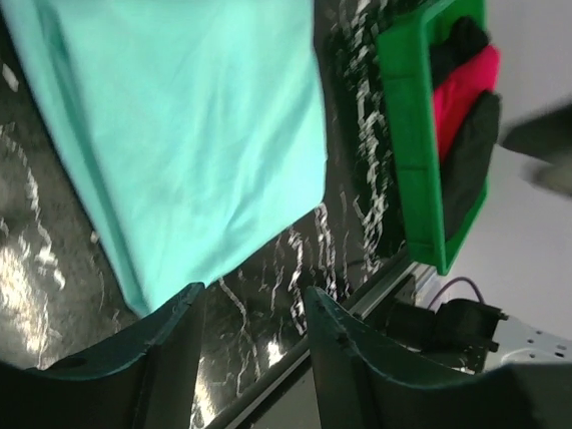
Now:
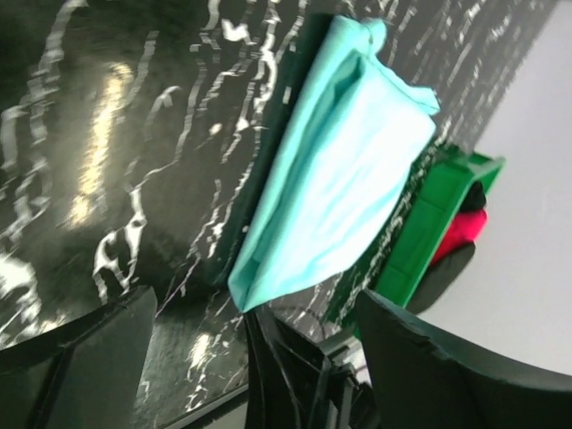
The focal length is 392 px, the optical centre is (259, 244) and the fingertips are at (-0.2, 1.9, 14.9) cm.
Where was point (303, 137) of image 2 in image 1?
[73, 124]
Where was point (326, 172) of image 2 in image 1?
[139, 142]
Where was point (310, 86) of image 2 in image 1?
[26, 65]
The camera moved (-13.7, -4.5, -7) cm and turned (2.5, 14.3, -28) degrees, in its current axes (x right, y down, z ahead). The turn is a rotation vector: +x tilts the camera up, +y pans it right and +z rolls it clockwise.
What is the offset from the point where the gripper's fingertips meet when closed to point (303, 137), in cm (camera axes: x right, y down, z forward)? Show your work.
Match in image 1: (73, 124)
Lens distortion: small
With the camera's turn undone = (73, 124) rotated by (-2.5, -14.3, 28) degrees = (34, 19)
Parallax in x = 34 − 303 = -269 px
Pixels from centre = 34 − 259 = -225 px
Depth = (focal length × move right − pixels from centre × move ahead) / parallax = (392 × (-13.7) − (-225) × (-7)) / (-269) = (-5370.4 − 1575) / (-269) = -6945.4 / (-269) = 25.8 cm
Right of the camera = (x − centre x) × depth / focal length = (303 − 259) × 25.8 / 392 = 2.9 cm
Down from the camera = (y − centre y) × depth / focal length = (137 − 244) × 25.8 / 392 = -7.0 cm
From the fingertips = (right, down, depth) − fingertips = (2.9, -7.0, 25.8) − (-0.2, 1.9, 14.9) = (3.1, -8.9, 10.9) cm
Between the fingers? no
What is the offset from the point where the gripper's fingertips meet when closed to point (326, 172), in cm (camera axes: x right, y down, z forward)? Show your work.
Match in image 1: (139, 142)
Lens distortion: small
With the camera's turn undone = (139, 142) rotated by (-2.5, -14.3, 28) degrees = (94, 78)
Parallax in x = 94 − 326 = -232 px
Pixels from centre = 94 − 259 = -165 px
Depth = (focal length × move right − pixels from centre × move ahead) / parallax = (392 × (-13.7) − (-165) × (-7)) / (-232) = (-5370.4 − 1155) / (-232) = -6525.4 / (-232) = 28.1 cm
Right of the camera = (x − centre x) × depth / focal length = (326 − 259) × 28.1 / 392 = 4.8 cm
Down from the camera = (y − centre y) × depth / focal length = (172 − 244) × 28.1 / 392 = -5.2 cm
From the fingertips = (right, down, depth) − fingertips = (4.8, -5.2, 28.1) − (-0.2, 1.9, 14.9) = (5.0, -7.1, 13.2) cm
Between the fingers? no
